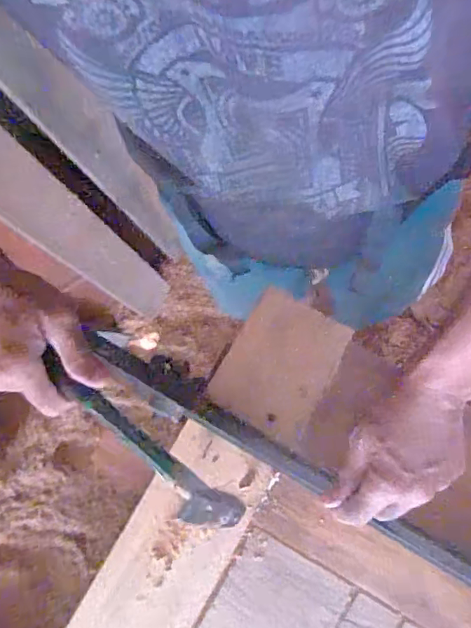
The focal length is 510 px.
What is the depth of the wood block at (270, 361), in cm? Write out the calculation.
Endpoints: (318, 310), (250, 424)
Real size ≈ 13.2 cm
Apparent size = √((318 − 250)² + (424 − 310)²) = 133 px
Distance = focal length × real size ÷ apparent size = 510 × 13.2 ÷ 133 = 50.6 cm
